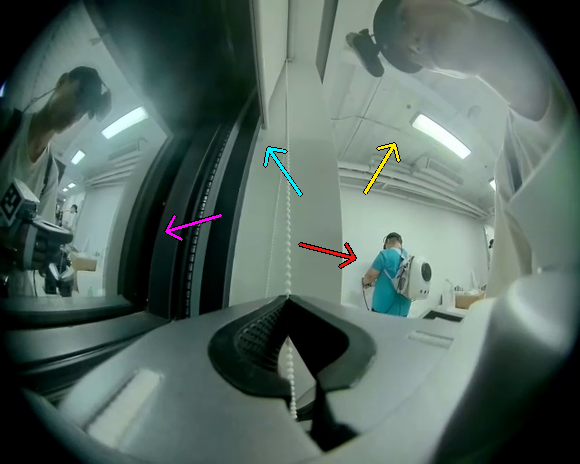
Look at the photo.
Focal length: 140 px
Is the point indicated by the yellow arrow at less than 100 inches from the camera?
yes
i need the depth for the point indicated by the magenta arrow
7.4 inches
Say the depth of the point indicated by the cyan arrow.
13.6 inches
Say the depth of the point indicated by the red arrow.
74.9 inches
